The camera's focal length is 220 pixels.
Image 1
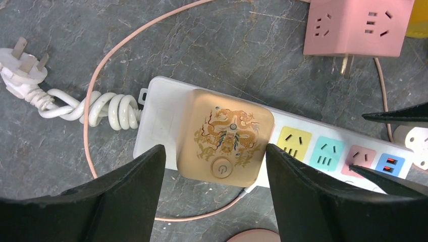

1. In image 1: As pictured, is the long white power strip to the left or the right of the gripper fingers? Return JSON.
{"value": "right"}
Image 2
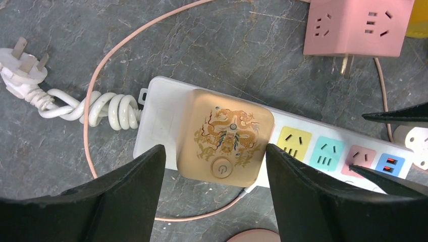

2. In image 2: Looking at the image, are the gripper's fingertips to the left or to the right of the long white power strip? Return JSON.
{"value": "left"}
